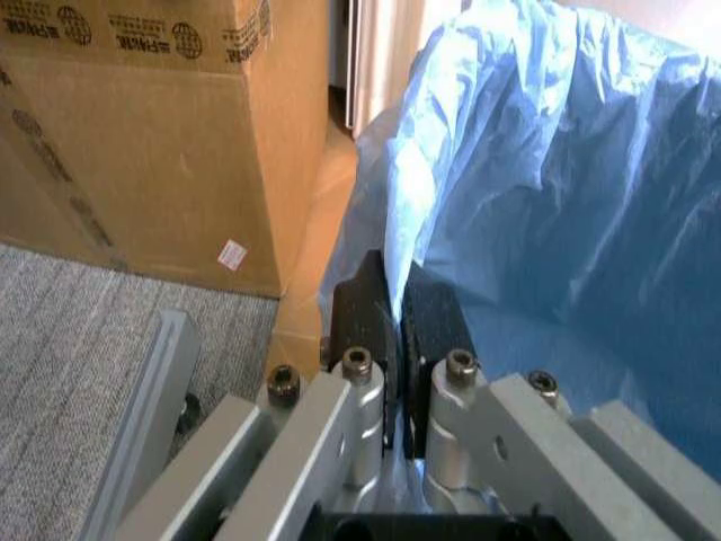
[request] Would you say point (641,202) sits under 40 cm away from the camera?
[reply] yep
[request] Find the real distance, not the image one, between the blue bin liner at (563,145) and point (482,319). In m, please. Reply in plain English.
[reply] The direct distance between the blue bin liner at (563,145) and point (482,319) works out to 0.100 m.
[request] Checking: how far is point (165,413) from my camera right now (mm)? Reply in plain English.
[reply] Point (165,413) lies at roughly 425 mm from the camera.
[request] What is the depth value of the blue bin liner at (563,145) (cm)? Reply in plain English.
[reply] The depth of the blue bin liner at (563,145) is 17.7 cm.
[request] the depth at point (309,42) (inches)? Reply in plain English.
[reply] The z-distance from the camera to point (309,42) is 20.4 in.
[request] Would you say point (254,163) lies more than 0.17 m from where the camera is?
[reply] yep
